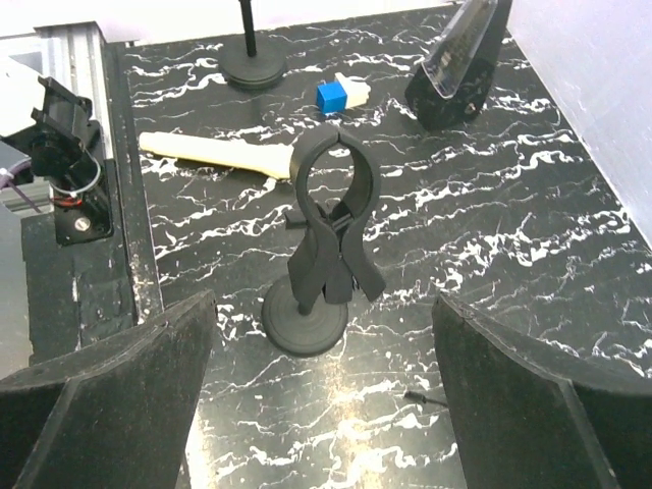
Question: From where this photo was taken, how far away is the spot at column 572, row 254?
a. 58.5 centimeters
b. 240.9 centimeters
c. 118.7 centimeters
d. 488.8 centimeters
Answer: a

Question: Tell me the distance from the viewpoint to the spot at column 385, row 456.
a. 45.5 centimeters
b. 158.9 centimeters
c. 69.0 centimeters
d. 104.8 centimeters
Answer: a

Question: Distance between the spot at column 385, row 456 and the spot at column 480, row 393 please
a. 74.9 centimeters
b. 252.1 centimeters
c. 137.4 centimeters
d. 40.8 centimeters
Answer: d

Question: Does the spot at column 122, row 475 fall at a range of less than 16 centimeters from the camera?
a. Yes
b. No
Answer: a

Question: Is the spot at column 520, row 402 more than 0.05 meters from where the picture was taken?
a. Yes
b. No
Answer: a

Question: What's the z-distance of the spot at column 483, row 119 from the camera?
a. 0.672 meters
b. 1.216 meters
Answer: a

